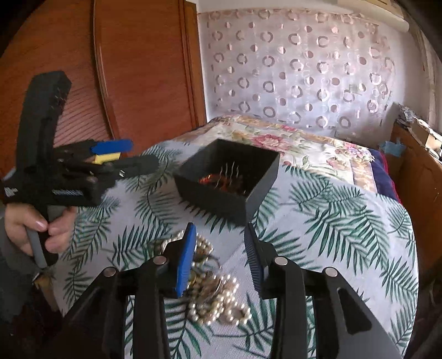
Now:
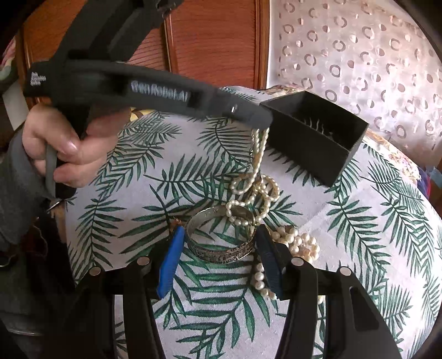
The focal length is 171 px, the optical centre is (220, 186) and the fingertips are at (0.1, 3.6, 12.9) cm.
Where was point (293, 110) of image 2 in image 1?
[206, 164]
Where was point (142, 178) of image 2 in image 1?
[100, 252]
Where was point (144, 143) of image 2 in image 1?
[96, 219]
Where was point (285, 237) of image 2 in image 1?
[206, 280]
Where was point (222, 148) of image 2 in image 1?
[153, 215]
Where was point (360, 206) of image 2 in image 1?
[278, 235]
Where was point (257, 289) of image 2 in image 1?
[193, 321]
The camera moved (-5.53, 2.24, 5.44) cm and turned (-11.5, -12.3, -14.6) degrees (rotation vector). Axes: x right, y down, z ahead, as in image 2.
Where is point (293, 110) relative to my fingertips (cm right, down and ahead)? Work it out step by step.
Same point in image 1: (206, 164)
Lens distortion: too large to triangulate
Estimated depth ≈ 24.4 cm
Right of the camera ≈ 12.2 cm
Down from the camera ≈ -12.6 cm
From the fingertips = (right, down, depth) − fingertips = (12.2, -12.6, 24.4) − (0.1, 3.6, 12.9) = (12.1, -16.2, 11.5) cm
Is that point where the fingertips would close? no
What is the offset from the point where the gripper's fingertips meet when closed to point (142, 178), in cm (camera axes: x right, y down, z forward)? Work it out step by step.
Same point in image 1: (100, 252)
Lens distortion: too large to triangulate
Estimated depth ≈ 20.0 cm
Right of the camera ≈ -9.8 cm
Down from the camera ≈ -1.0 cm
From the fingertips = (right, down, depth) − fingertips = (-9.8, -1.0, 20.0) − (0.1, 3.6, 12.9) = (-9.9, -4.6, 7.1) cm
Is that point where the fingertips would close? no
